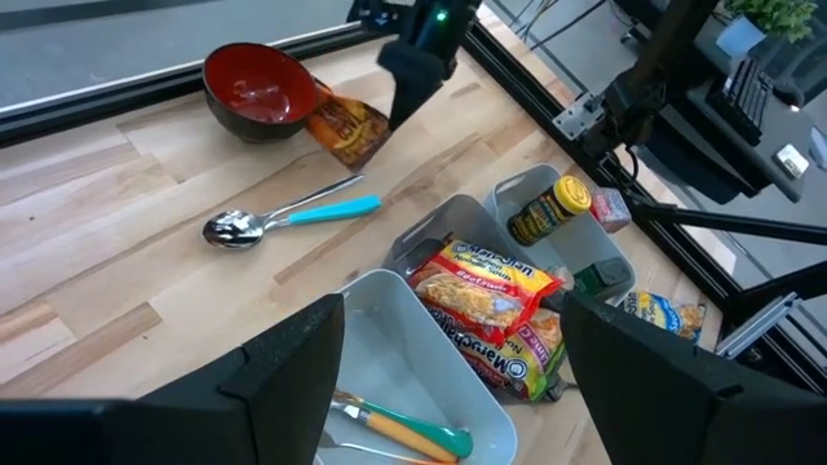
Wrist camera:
If a marble started at the bowl located at <260, 84> and rolled straight toward the left edge of the photo, would it cross the photo's centre line?
[a] yes [b] no
[b]
The yellow-lidded jar located at <564, 202> is not as close as the ramen packet located at <345, 123> to which side edge of the photo, left or right?
[a] right [b] left
[b]
Is the gripper's left side, from the camera's view, the side facing the yellow-lidded jar located at <564, 202>?
[a] no [b] yes
[a]
From the wrist camera's view, if the gripper slides left, is it moving toward or away from the ramen packet located at <345, 123>?
[a] toward [b] away from
[a]
